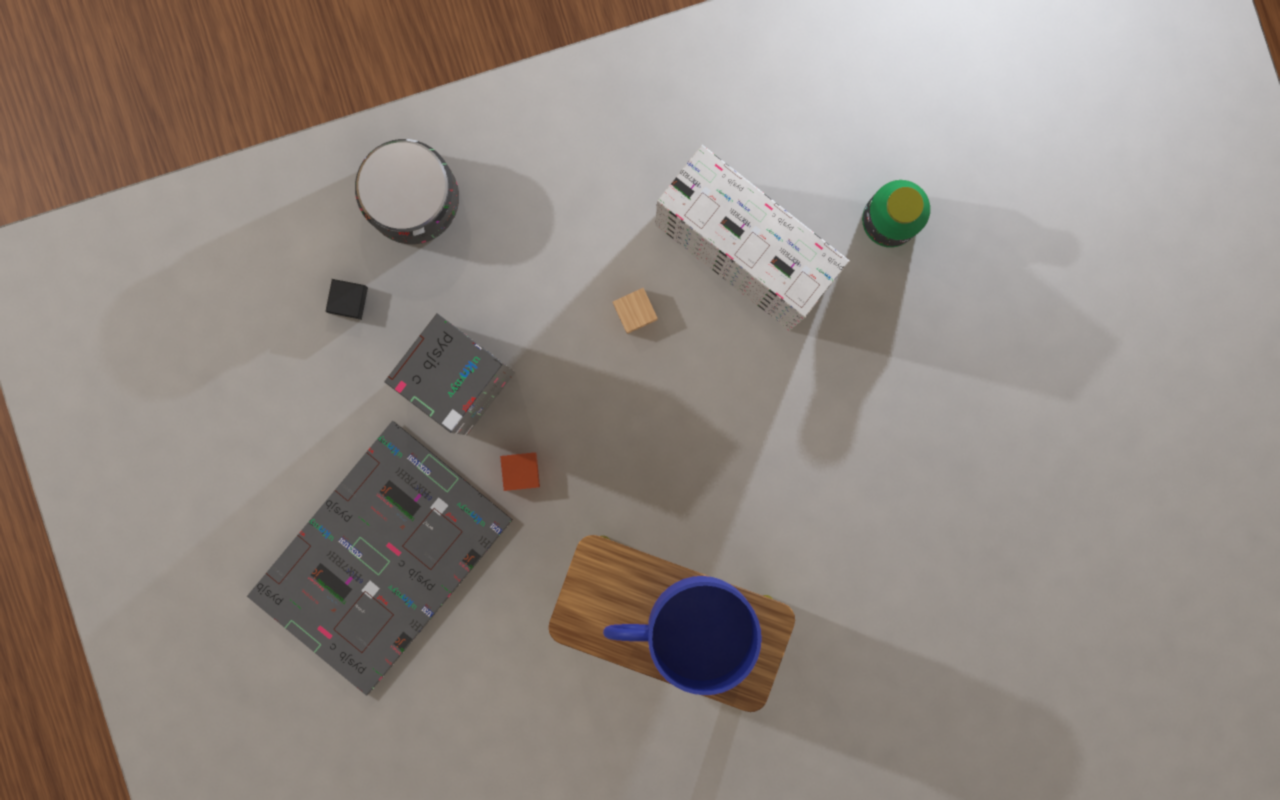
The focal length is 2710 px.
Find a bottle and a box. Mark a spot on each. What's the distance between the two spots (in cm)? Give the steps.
Bottle: at (896, 213), depth ≈ 229.6 cm
Box: at (449, 376), depth ≈ 221.4 cm
Gap across the image ≈ 39.8 cm
Depth gap = 229.6 − 221.4 = 8.2 cm
Total distance = √(gap across the image² + depth gap²) = √(39.8² + 8.2²) = 40.6 cm
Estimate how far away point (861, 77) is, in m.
2.438
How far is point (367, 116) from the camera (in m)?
2.437
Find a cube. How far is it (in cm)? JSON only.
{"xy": [346, 299], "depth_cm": 240.3}
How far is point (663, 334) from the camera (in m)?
2.433
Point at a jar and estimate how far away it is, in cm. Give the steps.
Position in the image: (407, 191)
Edges: (369, 153), (445, 229)
Size in pixels = √((445 − 369)² + (229 − 153)²) = 107 px
Real size ≈ 9.8 cm
Distance = focal length × real size / size in pixels = 2710 × 9.8 / 107 = 248.2 cm
